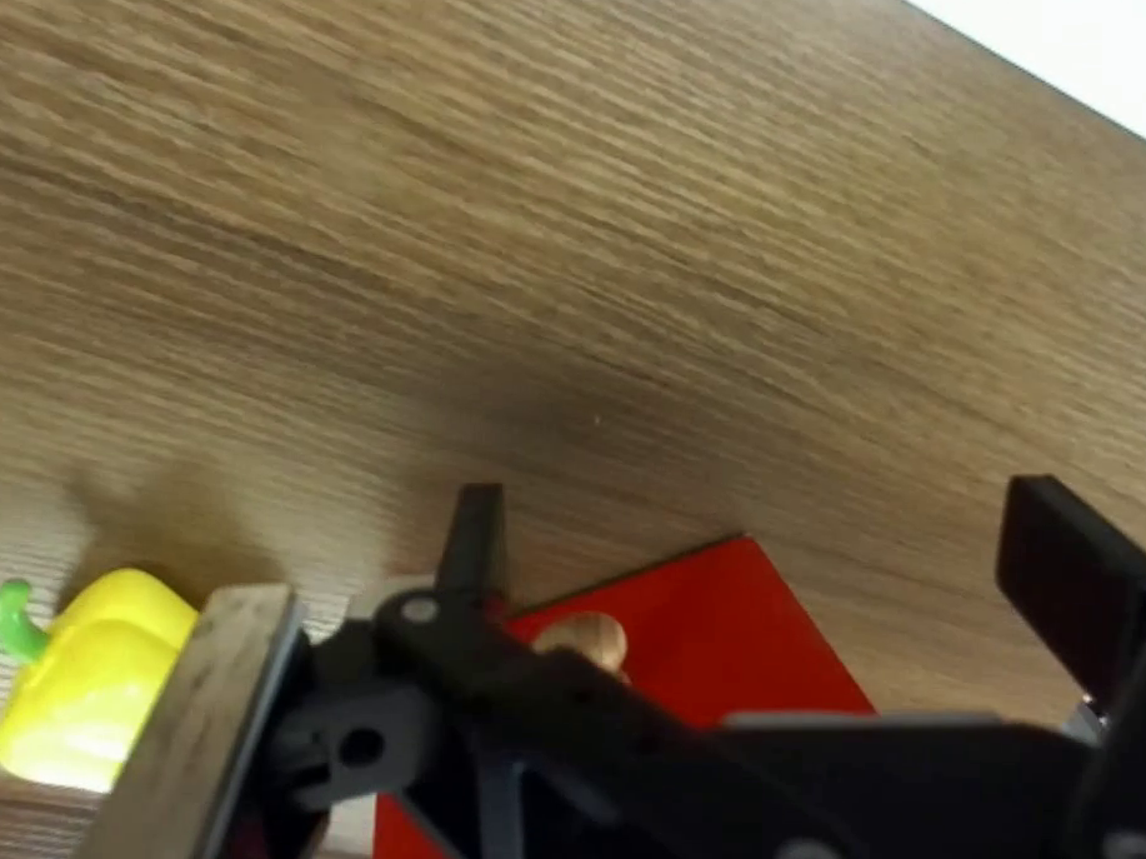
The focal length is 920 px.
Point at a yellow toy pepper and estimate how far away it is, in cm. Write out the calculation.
Pixel: (99, 660)
Edges: (93, 582), (96, 791)
Apparent size = sqrt((96 - 93)^2 + (791 - 582)^2) = 209 px
Physical size ≈ 5.0 cm
Distance from the camera = focal length * physical size / apparent size = 920 * 5.0 / 209 = 22.0 cm
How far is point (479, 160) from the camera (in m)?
0.22
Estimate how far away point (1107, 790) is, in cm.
7.6
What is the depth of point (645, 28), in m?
0.21
